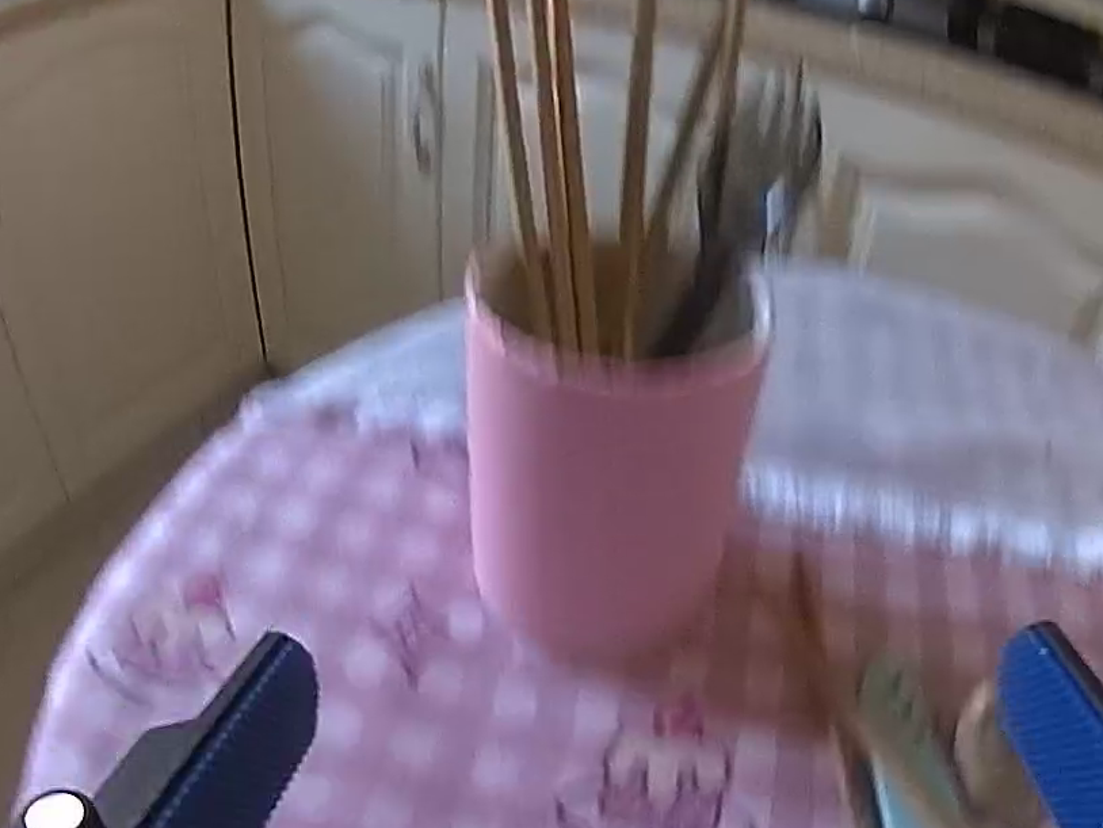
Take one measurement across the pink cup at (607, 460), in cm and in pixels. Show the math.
Physical size ≈ 7.3 cm
Edges: (470, 445), (739, 476)
Size in pixels = sqrt((739 - 470)^2 + (476 - 445)^2) = 271 px
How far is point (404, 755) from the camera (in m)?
0.215
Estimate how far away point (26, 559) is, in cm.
95.4
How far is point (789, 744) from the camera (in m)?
0.234
